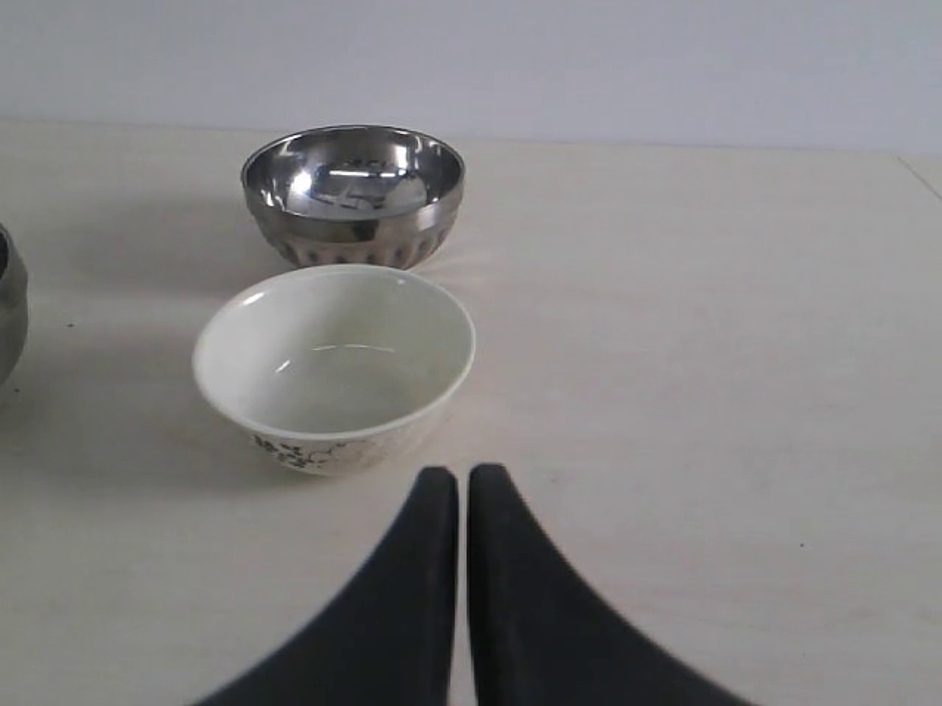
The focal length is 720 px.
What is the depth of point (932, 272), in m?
0.503
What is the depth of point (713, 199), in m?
0.583
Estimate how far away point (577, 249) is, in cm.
51.4
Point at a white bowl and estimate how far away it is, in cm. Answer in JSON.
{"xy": [334, 365], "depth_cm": 39.2}
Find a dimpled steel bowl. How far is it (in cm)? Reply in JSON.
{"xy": [353, 190], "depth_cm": 49.1}
